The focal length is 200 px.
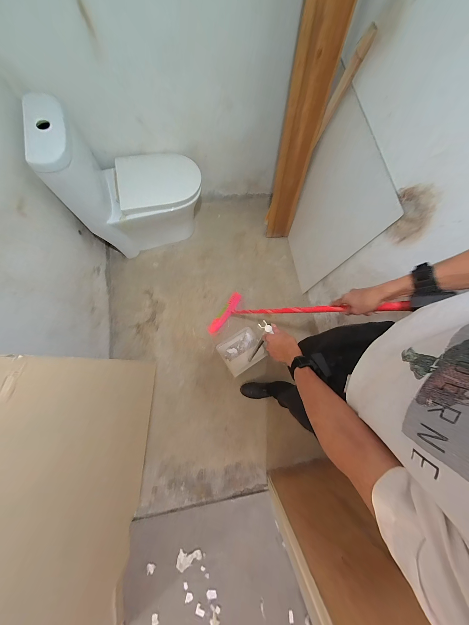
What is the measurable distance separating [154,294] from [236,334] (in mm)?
655

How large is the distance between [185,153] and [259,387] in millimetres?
1585

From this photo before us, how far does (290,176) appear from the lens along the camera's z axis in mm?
1433

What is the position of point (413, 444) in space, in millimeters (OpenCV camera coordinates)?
(185, 137, 212)

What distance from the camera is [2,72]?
82.8cm

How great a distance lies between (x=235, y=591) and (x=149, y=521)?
1.940 feet

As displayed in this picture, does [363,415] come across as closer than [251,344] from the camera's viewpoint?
Yes

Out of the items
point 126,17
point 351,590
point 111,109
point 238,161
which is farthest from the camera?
point 238,161

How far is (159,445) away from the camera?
4.130 feet

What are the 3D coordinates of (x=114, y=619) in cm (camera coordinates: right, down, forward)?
(-59.3, 152.6, 101.4)

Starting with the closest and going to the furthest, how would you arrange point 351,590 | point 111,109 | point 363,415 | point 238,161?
point 363,415 → point 351,590 → point 111,109 → point 238,161

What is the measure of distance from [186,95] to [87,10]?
390mm

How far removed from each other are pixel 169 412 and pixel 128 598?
2.853 feet

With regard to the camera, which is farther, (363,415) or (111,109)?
(111,109)

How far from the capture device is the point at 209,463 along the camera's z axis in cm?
123.9

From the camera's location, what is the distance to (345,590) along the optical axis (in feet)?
1.890

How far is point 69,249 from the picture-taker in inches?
42.57

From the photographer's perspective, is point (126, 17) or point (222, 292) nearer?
point (126, 17)

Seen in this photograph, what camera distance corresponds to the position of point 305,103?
3.262 feet

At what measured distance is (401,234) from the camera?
742 mm

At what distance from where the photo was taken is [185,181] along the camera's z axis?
135.3 cm

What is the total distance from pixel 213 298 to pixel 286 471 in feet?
3.753

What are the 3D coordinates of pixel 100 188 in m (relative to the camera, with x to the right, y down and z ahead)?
(-0.696, -0.646, 1.064)
